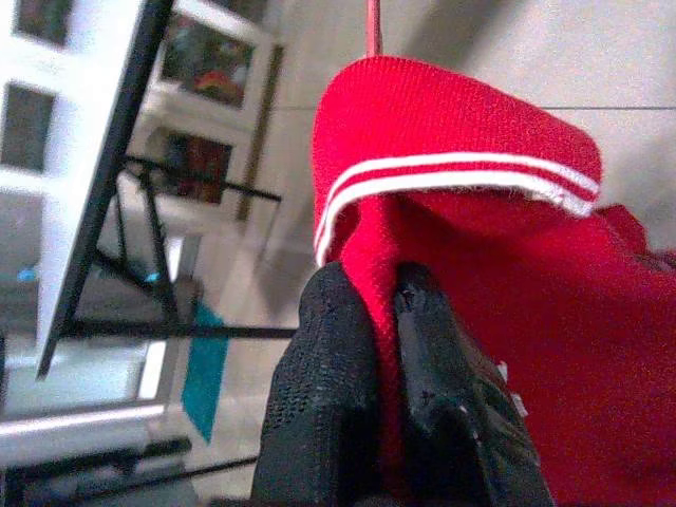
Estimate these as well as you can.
I need to know: is the spot at pixel x=480, y=218 over 2 inches from the camera? Answer yes or no.

Yes.

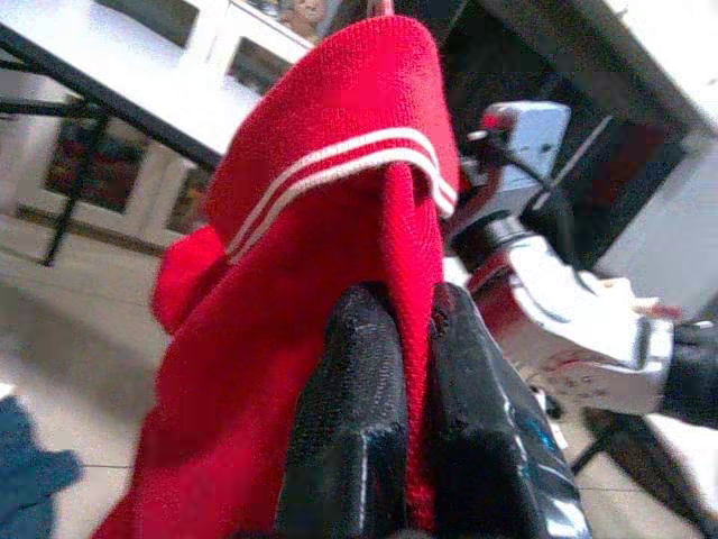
I need to know: is the spot at pixel x=281, y=170 over 6 inches from the camera? Answer yes or no.

No.

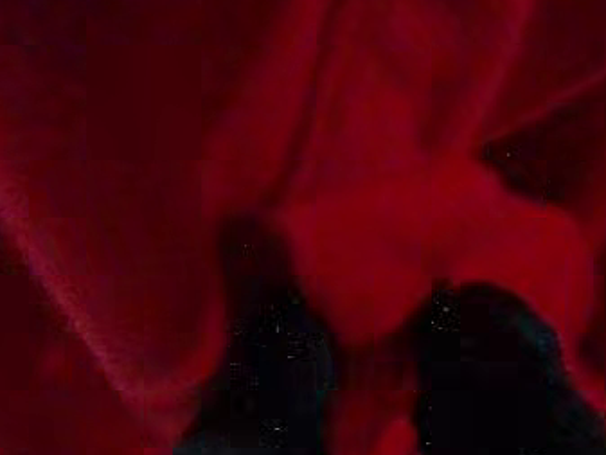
I need to know: is the spot at pixel x=495, y=321 over 6 inches from the camera? Answer yes or no.

No.

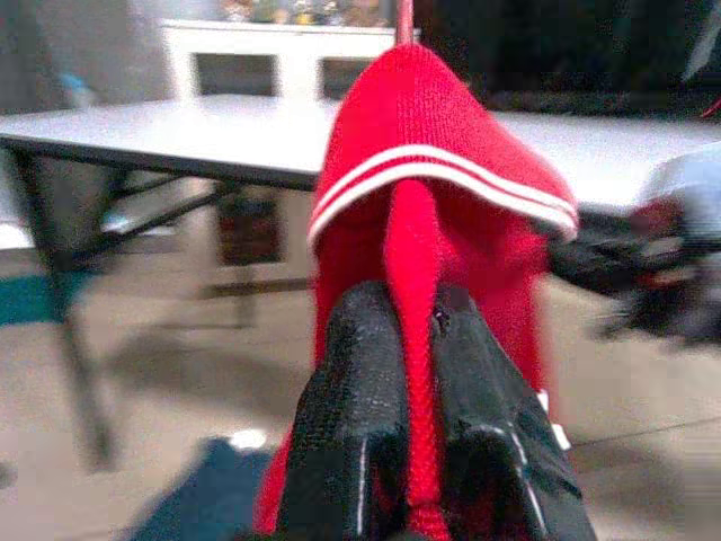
I need to know: is the spot at pixel x=401, y=173 over 2 inches from the camera? Answer yes or no.

Yes.

